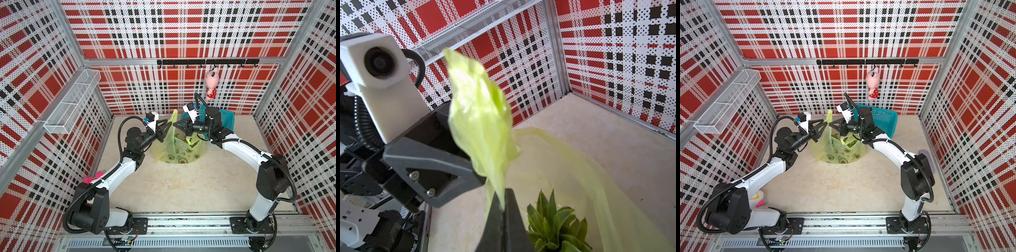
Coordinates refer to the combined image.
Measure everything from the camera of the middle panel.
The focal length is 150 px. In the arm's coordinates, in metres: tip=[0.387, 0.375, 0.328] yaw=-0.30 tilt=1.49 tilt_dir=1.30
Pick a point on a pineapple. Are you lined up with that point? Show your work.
Pineapple: pixel (556, 226)
Going straight down, the gripper lands at: (503, 203)
Error right in the picture ≈ 0.024 m
Error up in the picture ≈ 0.031 m, ignoring height (the point only appears below the landing spot because of the viewpoint)
Picture right, in the arm's axes = (cos(yaw), sin(yaw)) = (cos(-0.30), sin(-0.30)) = (0.955, -0.296)
Picture up, in the arm's axes = (-sin(yaw), cos(yaw)) = (0.296, 0.955)
Move = error right × picture right + error up × picture up = 0.024 × (0.955, -0.296) + 0.031 × (0.296, 0.955) = (0.032, 0.023) m
New position = tip + move = (0.387, 0.375) + (0.032, 0.023) = (0.419, 0.398) m
Length of the move = √(0.032² + 0.023²) = 0.039 m
Lined up (within 0.02 m)? 0.039 ≥ 0.02, so no
